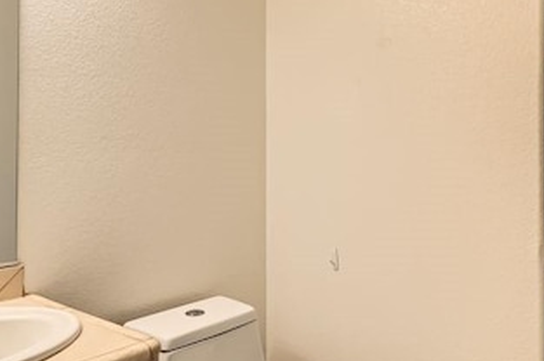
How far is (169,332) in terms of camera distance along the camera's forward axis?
5.30 feet

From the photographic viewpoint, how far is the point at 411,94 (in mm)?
1606

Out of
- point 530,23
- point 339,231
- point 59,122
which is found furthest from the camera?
point 339,231

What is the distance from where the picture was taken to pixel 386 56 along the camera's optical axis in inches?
65.2

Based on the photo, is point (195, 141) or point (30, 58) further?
point (195, 141)

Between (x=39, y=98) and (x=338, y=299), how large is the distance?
3.68ft

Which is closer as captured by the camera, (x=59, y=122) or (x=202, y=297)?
(x=59, y=122)

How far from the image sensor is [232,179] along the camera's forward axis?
199 cm

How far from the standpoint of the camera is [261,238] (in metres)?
2.11

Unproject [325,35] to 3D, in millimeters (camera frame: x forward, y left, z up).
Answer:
(1836, -196, 516)

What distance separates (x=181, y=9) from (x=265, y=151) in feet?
1.99

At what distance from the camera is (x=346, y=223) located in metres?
1.83

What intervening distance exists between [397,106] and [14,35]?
1.09 metres

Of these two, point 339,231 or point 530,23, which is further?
point 339,231

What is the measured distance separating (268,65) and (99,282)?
96 centimetres

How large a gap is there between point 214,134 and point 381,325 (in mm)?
869

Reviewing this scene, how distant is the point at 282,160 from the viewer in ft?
6.69

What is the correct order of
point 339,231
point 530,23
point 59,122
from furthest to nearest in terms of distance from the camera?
point 339,231
point 59,122
point 530,23

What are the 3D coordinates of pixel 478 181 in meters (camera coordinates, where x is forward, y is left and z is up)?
(1.47, -0.60, 0.00)

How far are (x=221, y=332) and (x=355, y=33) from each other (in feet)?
3.45

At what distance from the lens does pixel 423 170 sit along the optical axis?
1595 mm

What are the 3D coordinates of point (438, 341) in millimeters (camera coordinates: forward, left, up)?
(1595, -517, -492)

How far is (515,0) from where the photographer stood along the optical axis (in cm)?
135
